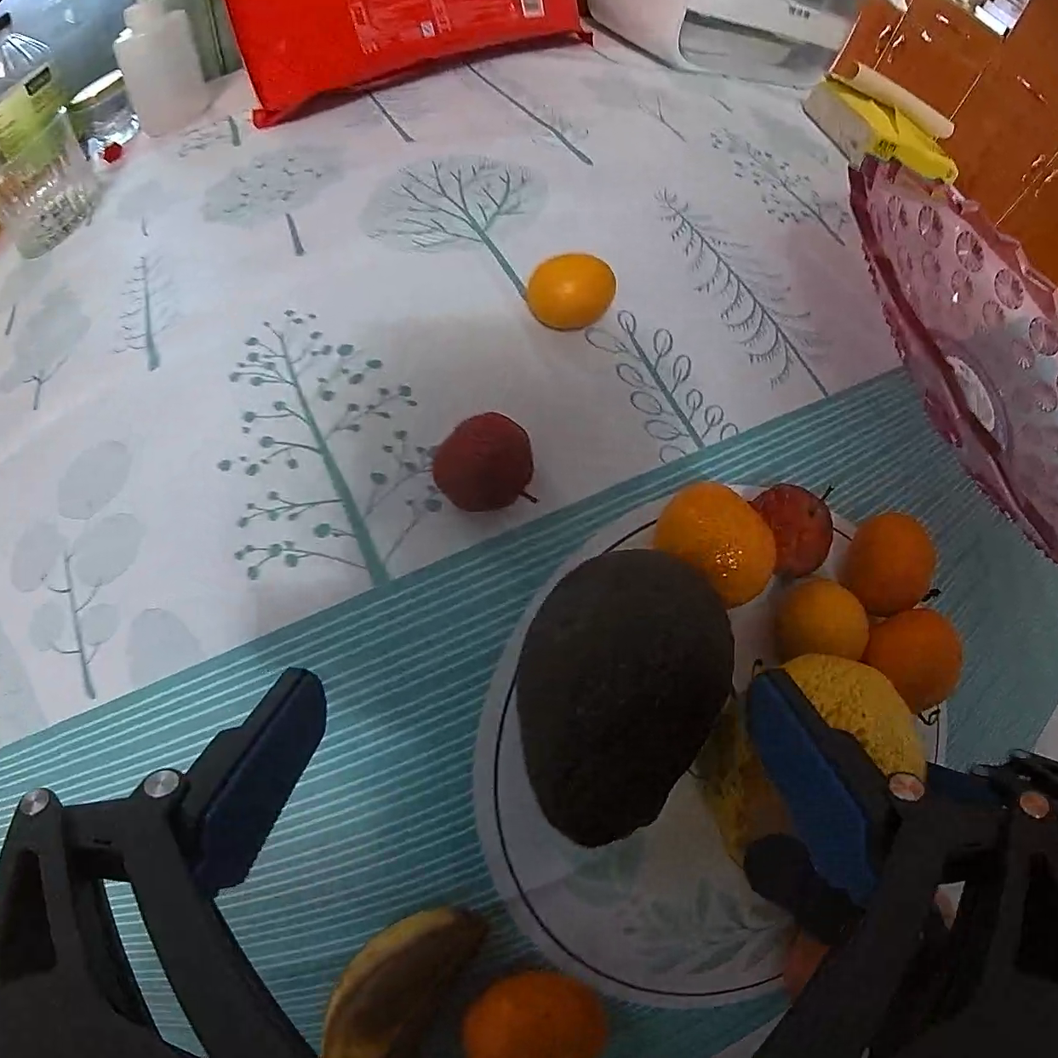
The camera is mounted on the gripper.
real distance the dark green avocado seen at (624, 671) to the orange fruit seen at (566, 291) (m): 0.14
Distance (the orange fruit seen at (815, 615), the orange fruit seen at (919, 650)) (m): 0.04
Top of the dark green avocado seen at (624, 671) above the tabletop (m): 0.05
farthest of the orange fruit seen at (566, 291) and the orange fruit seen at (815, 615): orange fruit seen at (566, 291)
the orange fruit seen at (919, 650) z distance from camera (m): 0.14
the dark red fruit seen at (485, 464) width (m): 0.03
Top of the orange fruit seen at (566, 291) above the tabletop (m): 0.03
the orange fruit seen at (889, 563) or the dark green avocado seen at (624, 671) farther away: orange fruit
